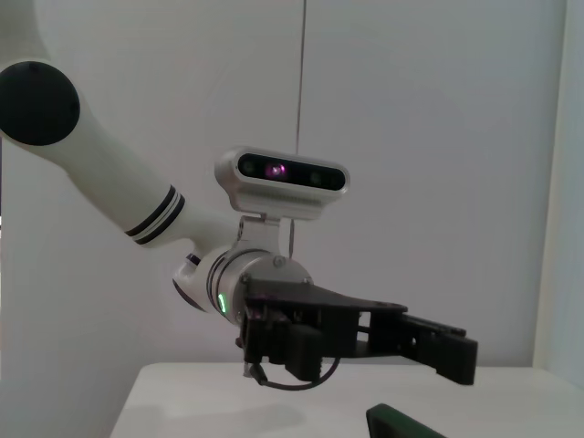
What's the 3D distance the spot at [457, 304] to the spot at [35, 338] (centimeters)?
I get 54.4 centimeters.
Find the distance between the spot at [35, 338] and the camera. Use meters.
Around 0.683 meters.
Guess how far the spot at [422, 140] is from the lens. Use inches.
Somewhere near 28.4 inches.
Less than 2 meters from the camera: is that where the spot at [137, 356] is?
yes
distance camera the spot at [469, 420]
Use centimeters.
That's 59.2 centimeters.
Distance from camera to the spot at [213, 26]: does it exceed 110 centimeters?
no
